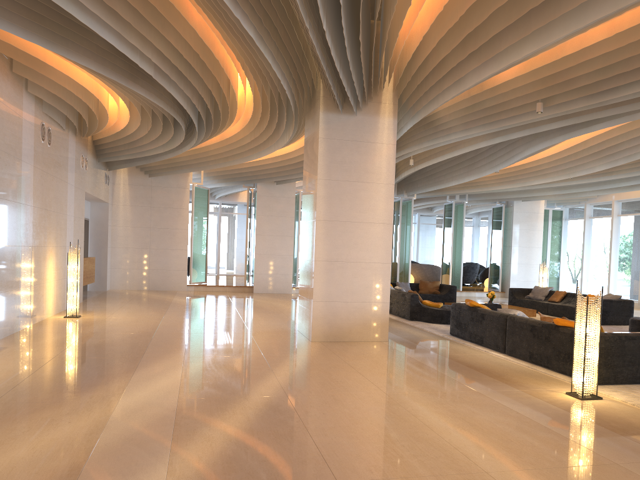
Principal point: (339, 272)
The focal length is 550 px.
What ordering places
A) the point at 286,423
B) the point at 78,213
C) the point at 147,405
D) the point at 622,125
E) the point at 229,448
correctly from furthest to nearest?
the point at 78,213 > the point at 622,125 > the point at 147,405 > the point at 286,423 > the point at 229,448

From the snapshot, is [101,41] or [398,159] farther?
[398,159]

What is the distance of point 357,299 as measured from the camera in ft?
28.5

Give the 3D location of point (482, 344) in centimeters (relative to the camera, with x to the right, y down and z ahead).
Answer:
(223, 112, 859)

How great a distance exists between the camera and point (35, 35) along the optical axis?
5.95 meters

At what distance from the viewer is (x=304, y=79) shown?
8061mm

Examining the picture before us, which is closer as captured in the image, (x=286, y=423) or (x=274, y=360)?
(x=286, y=423)

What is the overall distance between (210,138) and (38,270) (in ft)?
15.6

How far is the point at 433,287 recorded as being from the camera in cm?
1609

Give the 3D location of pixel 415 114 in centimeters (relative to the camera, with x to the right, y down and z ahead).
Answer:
(122, -251, 884)

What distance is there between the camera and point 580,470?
3679 mm

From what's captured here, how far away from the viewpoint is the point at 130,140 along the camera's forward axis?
1269 cm

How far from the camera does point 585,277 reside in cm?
1996

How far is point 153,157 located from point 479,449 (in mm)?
12133

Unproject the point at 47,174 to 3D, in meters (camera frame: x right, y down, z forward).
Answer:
(-5.16, -1.72, 9.79)

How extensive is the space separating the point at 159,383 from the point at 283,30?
4.06 meters

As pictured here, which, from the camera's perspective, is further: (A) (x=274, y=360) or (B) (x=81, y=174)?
(B) (x=81, y=174)

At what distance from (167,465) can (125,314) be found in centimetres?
817

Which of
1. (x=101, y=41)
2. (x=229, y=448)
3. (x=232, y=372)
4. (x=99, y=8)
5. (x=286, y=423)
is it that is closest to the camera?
(x=229, y=448)

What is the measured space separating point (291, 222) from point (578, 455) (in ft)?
48.4

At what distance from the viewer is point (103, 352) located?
7047mm

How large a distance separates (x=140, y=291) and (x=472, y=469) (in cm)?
1482

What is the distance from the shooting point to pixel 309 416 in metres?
4.65
